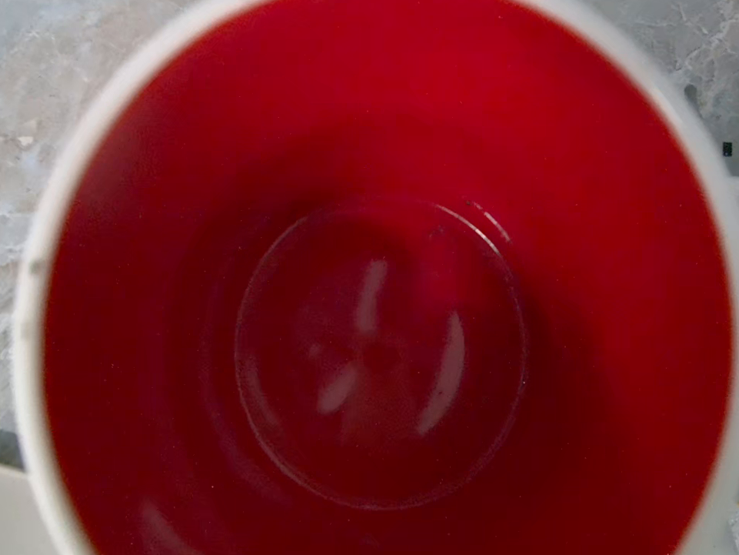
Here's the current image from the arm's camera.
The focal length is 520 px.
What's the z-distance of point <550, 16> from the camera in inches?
2.5 in
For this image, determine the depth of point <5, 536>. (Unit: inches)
9.3 in
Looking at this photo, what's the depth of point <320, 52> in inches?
2.8 in
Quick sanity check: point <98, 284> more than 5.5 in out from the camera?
No
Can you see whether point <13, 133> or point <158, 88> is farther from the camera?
Point <13, 133>
